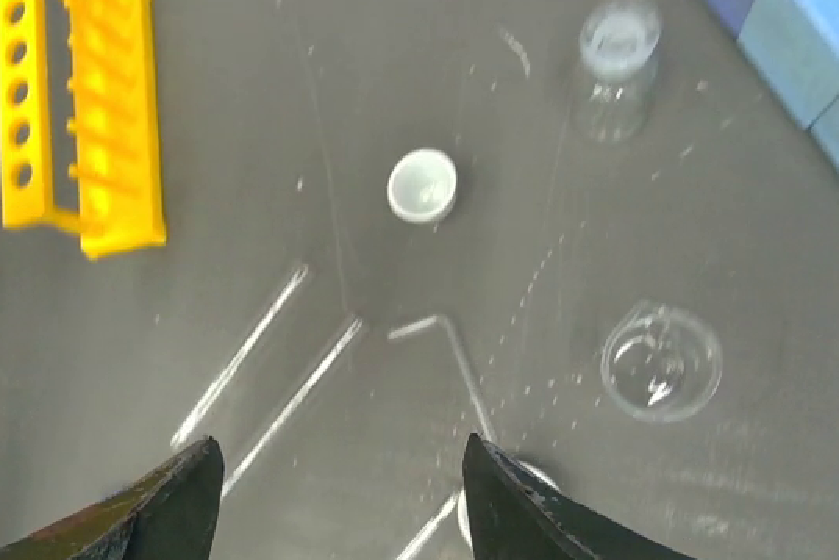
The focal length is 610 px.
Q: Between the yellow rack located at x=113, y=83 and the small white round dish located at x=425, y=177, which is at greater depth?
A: The yellow rack.
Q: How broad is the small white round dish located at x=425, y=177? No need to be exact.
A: 4 cm.
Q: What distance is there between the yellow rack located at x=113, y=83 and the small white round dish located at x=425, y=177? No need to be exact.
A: 28 cm.
